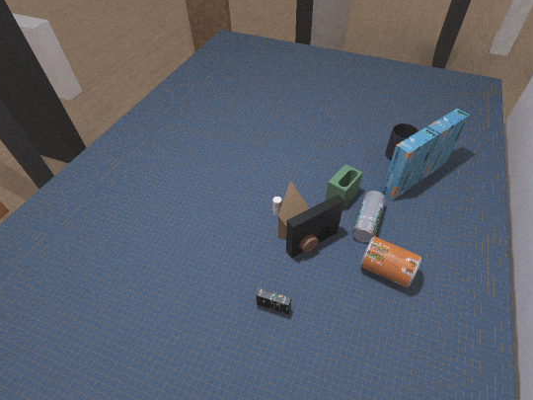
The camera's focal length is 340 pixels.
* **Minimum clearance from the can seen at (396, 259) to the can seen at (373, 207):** 1.1 cm
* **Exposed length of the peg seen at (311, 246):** 1.5 cm
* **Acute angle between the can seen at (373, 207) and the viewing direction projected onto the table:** 26 deg
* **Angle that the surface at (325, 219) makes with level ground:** 90 deg
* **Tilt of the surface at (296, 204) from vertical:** 31 deg
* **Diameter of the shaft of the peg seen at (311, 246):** 4.2 cm
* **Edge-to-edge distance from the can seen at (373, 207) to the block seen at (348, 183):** 2.9 cm
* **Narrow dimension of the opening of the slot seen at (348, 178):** 2.6 cm
